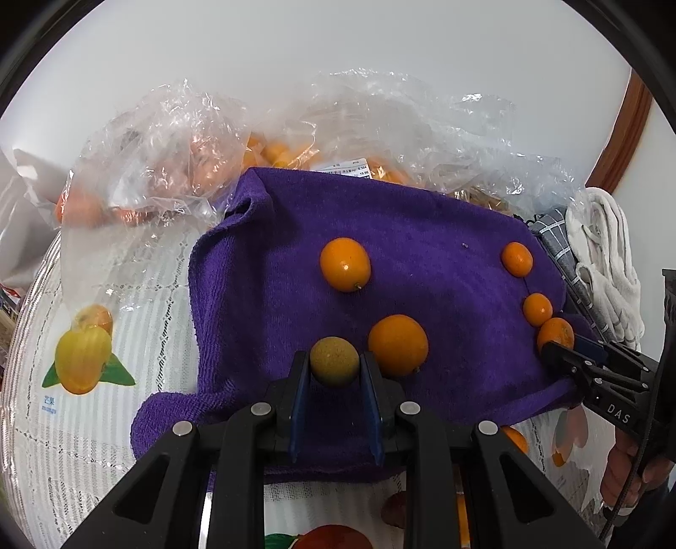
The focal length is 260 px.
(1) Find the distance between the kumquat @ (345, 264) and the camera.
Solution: Somewhere near 6.2 in.
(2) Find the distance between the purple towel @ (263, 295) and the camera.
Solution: Somewhere near 6.2 in.
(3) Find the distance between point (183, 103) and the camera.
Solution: Somewhere near 6.0 in.
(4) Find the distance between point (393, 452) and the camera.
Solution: Somewhere near 2.4 in.
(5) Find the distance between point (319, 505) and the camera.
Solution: Somewhere near 3.8 in.
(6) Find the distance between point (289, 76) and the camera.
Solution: Somewhere near 8.2 in.
